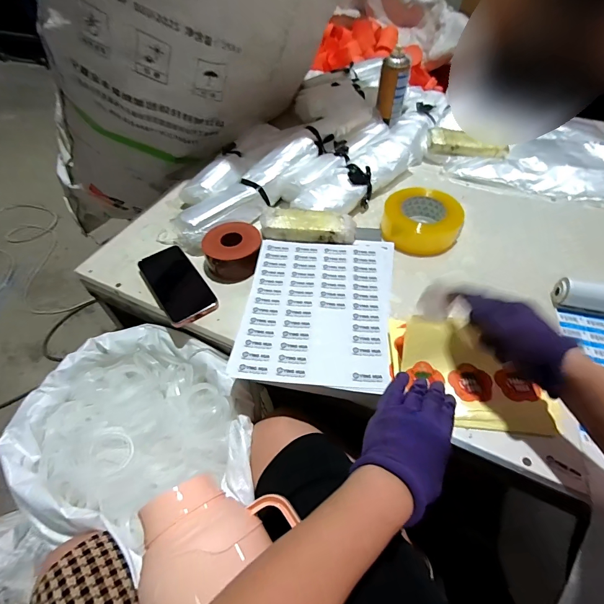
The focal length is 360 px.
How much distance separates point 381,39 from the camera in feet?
5.741

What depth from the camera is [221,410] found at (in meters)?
0.517

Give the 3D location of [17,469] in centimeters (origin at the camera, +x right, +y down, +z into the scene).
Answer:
(-37.8, 22.3, 47.3)

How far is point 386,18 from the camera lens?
170.5cm

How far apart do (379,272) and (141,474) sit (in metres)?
0.451

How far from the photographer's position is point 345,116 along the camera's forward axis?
0.826 m

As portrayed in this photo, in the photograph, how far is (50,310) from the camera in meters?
1.379

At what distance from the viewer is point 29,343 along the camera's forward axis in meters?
1.297

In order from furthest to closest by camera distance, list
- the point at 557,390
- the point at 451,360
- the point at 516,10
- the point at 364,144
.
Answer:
the point at 516,10, the point at 364,144, the point at 451,360, the point at 557,390

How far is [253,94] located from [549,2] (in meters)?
1.140

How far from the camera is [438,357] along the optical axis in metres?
0.479

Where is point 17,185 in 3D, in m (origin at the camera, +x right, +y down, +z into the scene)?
(-1.642, -0.672, 2.054)

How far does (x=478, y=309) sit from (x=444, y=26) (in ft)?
5.594

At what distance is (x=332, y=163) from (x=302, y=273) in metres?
0.305

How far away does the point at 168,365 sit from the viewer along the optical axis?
589mm

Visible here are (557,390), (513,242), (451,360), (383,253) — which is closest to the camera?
(557,390)

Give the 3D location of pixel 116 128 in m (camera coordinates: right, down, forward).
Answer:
(-0.423, -0.397, 0.812)

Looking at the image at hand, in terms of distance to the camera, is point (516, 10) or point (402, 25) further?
point (402, 25)

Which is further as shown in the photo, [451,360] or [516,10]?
[516,10]

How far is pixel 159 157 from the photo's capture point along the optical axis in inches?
34.54

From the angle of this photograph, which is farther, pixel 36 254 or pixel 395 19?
pixel 395 19

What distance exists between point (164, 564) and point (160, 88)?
0.816m

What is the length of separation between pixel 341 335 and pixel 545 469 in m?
0.279
